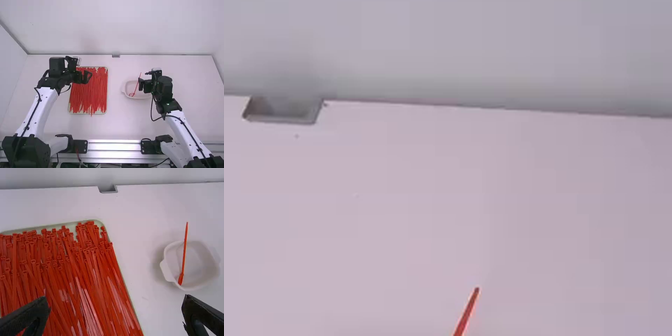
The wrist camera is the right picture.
### distance from camera to the surface at (x=383, y=220)? [centimeters] No need to be exact. Answer in JSON.
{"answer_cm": 41}

### Relative to the camera, is the surface at (x=368, y=281) nearer than the surface at (x=580, y=121)? Answer in JSON.
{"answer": true}

### How far apart are the surface at (x=368, y=281) and the surface at (x=553, y=18) in real space, point to point? [centimeters] No need to be exact. Answer in JSON.
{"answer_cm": 23}

### how far away is the surface at (x=553, y=18) from the camera in this shot
[centimeters] No need to be exact. Answer in JSON.
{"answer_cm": 45}

### Could you estimate how far the surface at (x=663, y=3) is from the camera? [centimeters] No need to be exact. Answer in JSON.
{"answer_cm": 43}

### Estimate the camera's range to the surface at (x=641, y=283). [centimeters] No need to be exact. Answer in JSON.
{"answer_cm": 37}

### Tell me the distance from the viewpoint to the surface at (x=251, y=333). [centimeters] No need to be exact. Answer in JSON.
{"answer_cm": 34}

